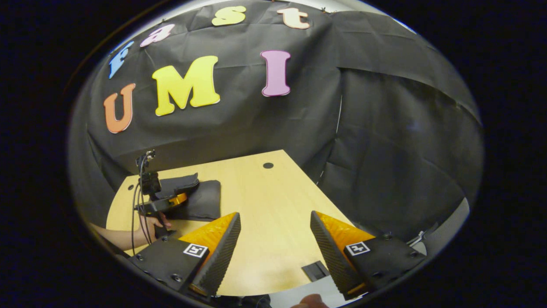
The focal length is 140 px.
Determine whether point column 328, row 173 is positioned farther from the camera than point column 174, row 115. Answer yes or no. yes
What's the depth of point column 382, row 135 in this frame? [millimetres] 630 mm
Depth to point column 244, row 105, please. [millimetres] 656 mm
